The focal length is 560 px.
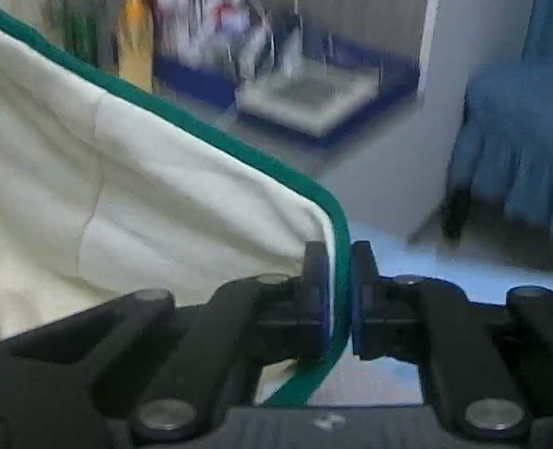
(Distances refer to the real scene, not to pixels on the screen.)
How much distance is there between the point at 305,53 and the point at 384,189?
0.860 ft

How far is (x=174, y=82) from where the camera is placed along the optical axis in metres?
0.805

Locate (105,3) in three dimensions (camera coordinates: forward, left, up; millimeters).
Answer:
(845, 295, 359)

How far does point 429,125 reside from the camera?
997 mm

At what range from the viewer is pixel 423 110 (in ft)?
3.091

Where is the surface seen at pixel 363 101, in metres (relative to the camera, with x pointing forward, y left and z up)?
(0.747, -0.120, 0.169)

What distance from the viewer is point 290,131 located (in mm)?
689

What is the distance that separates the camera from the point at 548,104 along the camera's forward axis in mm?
987

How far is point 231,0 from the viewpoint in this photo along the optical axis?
980 mm

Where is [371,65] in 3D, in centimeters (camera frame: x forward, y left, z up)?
(85.5, -15.2, 25.5)

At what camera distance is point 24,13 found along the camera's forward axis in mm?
712

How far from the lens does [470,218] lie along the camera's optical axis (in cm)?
127.5

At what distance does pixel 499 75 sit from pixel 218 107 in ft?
2.218

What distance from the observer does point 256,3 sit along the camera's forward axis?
0.997m
